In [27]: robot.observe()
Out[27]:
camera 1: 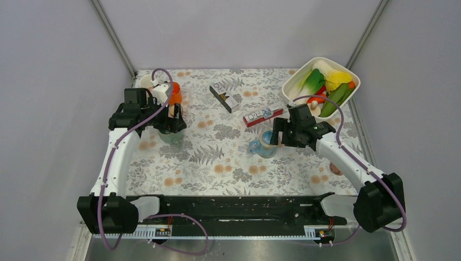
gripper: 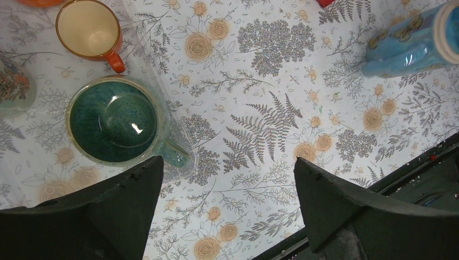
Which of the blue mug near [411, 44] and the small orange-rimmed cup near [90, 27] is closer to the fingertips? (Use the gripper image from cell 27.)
The small orange-rimmed cup
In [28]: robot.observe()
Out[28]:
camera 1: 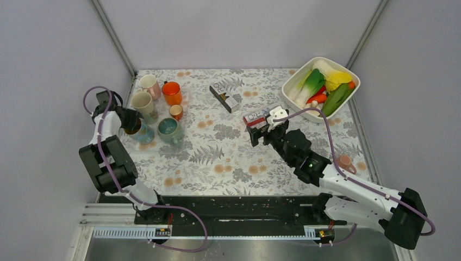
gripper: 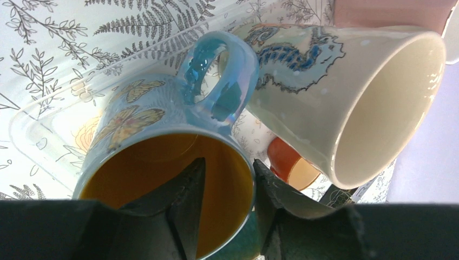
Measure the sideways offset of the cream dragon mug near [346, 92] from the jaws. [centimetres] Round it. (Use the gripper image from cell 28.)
Right: 5 centimetres
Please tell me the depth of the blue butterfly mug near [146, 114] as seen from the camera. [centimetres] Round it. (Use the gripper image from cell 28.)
About 12 centimetres
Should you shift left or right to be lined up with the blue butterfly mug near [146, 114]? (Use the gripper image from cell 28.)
Left
